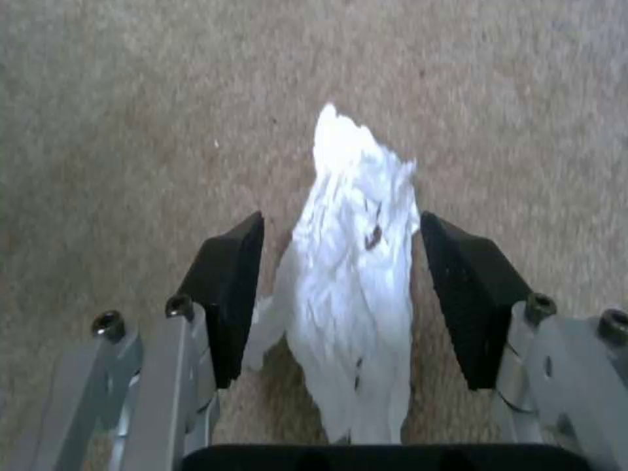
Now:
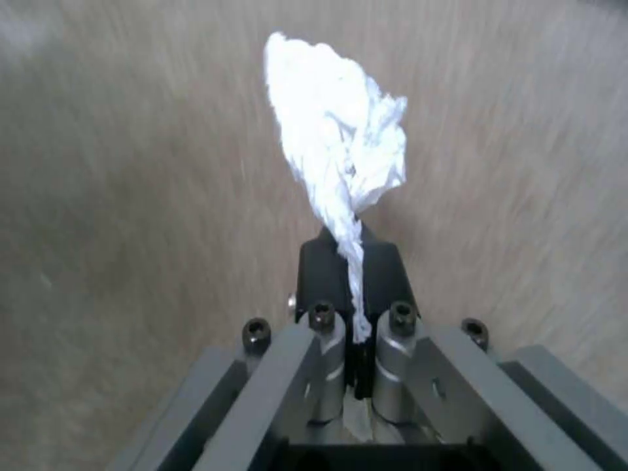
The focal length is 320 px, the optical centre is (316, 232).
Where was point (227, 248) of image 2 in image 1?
[194, 243]
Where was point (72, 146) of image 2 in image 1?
[6, 126]
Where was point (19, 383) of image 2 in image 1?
out of view
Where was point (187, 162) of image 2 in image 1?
[146, 138]
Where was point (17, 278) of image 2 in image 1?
out of view
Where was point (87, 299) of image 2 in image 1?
[18, 319]
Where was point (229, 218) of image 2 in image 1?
[198, 204]
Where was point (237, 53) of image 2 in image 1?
out of view
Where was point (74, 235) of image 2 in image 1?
[4, 237]
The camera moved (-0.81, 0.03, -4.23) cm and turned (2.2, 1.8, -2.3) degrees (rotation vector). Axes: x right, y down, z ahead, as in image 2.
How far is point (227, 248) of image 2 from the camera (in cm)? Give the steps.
In image 1: (194, 243)
Lens distortion: small
With the camera's turn undone = (194, 243) rotated by (-2.2, -1.8, 2.3) degrees = (182, 250)
Disparity in x = 182 - 227 = -45 px
Pixels from centre = 182 - 316 = -134 px
Depth = (focal length * move right - pixels from centre * move ahead) / disparity = (320 * (-0.81) - (-134) * (-4.23)) / (-45) = (-259.2 - 566.82) / (-45) = -826.02 / (-45) = 18.4 cm
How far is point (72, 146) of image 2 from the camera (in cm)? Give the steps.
In image 1: (6, 126)
Lens distortion: small, but non-square pixels can throw off triangulation
Estimated depth ~ 20.6 cm
